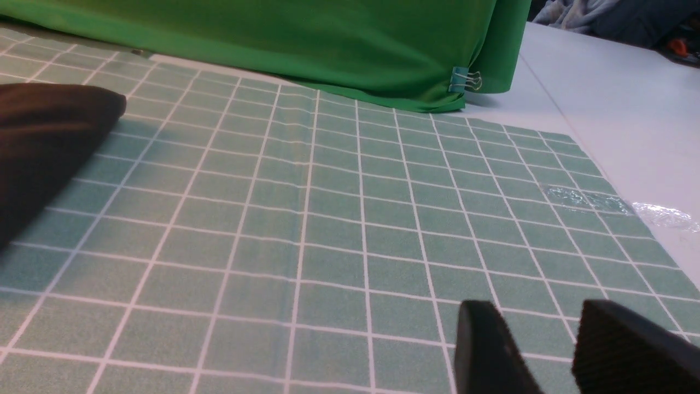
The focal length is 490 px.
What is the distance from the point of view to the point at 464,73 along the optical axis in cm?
60.7

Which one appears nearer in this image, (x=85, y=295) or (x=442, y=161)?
(x=85, y=295)

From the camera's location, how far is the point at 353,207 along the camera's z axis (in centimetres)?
42.6

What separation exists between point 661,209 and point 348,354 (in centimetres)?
39.6

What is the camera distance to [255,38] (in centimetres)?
60.2

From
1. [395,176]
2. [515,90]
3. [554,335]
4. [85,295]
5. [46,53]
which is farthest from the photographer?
[515,90]

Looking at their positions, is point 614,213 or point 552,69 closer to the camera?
point 614,213

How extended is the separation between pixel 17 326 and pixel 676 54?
4.160 feet

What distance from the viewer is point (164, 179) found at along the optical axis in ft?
1.340

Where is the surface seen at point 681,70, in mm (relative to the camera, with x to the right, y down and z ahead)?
(646, -273, 999)

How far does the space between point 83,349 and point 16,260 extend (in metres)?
0.090

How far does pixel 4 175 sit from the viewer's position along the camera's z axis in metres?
0.336

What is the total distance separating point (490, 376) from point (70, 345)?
0.866 ft

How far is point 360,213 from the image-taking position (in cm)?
42.0

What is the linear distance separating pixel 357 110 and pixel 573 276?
12.07 inches

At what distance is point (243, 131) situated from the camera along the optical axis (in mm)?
500

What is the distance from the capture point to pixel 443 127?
588 mm

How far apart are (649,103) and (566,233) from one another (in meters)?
0.471

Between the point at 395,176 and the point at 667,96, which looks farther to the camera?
the point at 667,96

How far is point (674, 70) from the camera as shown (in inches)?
38.99

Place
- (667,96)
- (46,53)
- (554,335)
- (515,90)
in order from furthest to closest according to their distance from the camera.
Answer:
(667,96)
(515,90)
(46,53)
(554,335)

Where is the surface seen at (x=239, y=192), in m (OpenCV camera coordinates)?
(-0.101, -0.011, 0.414)

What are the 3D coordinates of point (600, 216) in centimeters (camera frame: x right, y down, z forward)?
(23.4, 1.1, 48.4)
